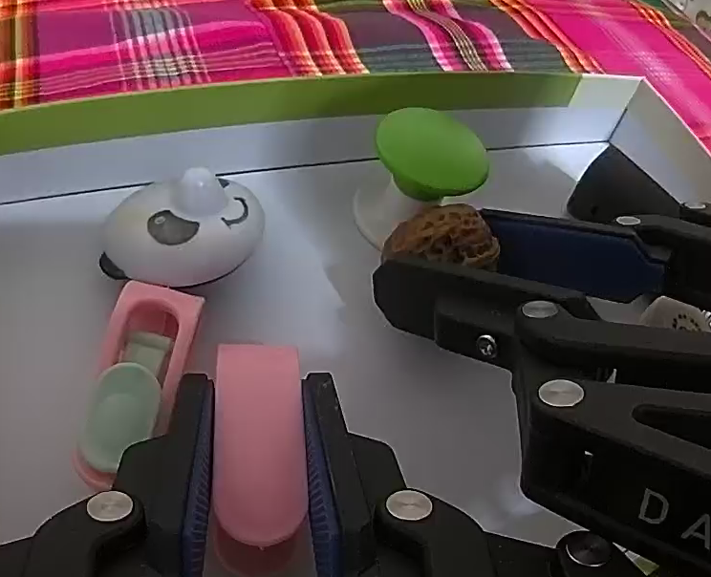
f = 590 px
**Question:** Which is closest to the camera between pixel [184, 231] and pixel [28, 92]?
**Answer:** pixel [184, 231]

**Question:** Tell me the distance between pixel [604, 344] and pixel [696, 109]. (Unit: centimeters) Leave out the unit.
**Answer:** 26.4

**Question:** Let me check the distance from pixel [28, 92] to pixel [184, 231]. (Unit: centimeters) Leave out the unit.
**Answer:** 10.9

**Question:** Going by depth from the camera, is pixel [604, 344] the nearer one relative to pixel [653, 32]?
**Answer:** Yes

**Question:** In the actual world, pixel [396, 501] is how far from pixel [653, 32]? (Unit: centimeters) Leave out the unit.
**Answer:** 38.0

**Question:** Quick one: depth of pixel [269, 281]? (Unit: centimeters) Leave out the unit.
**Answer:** 15.6

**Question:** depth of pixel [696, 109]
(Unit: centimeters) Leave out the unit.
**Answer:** 28.0

